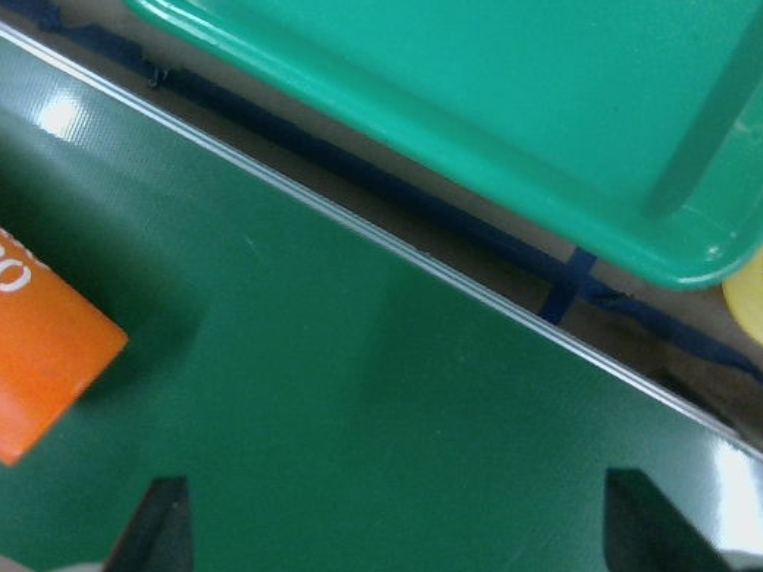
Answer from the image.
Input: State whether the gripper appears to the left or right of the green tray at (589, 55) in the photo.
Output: Left
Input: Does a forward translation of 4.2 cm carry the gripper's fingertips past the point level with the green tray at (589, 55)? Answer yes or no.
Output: No
